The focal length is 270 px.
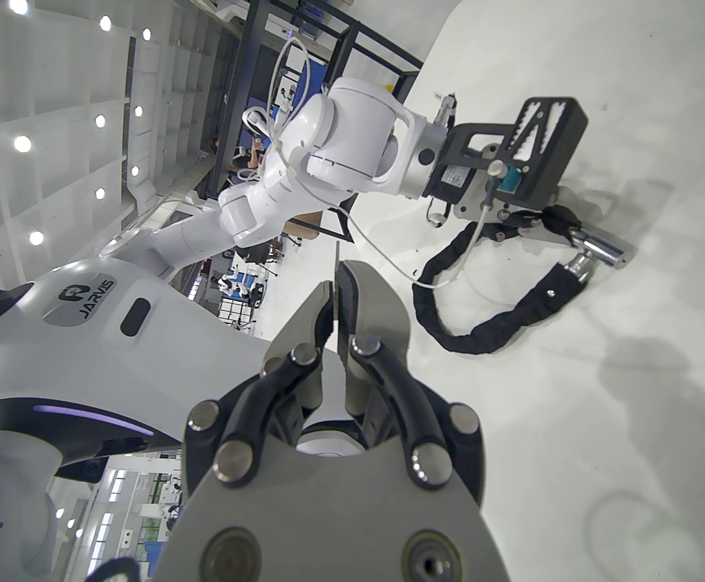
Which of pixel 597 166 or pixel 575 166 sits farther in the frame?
pixel 575 166

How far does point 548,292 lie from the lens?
0.257 metres

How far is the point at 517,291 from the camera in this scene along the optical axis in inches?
11.81

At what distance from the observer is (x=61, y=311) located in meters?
0.301

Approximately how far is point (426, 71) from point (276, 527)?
82.4 centimetres

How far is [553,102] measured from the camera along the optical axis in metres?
0.151

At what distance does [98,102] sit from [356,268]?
241.18 inches

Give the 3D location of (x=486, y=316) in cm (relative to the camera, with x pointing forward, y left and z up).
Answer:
(33.0, -18.0, -4.5)

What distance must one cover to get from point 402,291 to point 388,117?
319 mm

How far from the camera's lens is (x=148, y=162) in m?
5.589

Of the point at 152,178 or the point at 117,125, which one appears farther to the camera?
the point at 152,178

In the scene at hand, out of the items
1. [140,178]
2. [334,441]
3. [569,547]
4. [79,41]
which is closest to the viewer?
[569,547]

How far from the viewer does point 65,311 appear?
0.998 feet

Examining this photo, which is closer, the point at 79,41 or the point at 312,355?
the point at 312,355

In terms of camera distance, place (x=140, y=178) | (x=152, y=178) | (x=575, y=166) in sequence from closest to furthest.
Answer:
(x=575, y=166)
(x=140, y=178)
(x=152, y=178)

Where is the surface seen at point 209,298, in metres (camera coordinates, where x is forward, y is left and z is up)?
(5.500, 2.868, -0.375)

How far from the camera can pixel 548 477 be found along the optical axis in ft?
0.735

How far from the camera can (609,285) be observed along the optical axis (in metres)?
0.220

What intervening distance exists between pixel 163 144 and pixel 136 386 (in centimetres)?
755.9

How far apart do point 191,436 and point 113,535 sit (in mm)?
7008

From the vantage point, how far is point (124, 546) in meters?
3.933

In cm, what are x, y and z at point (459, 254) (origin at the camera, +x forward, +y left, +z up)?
(39.0, -17.1, 4.0)

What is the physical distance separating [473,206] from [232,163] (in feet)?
4.307
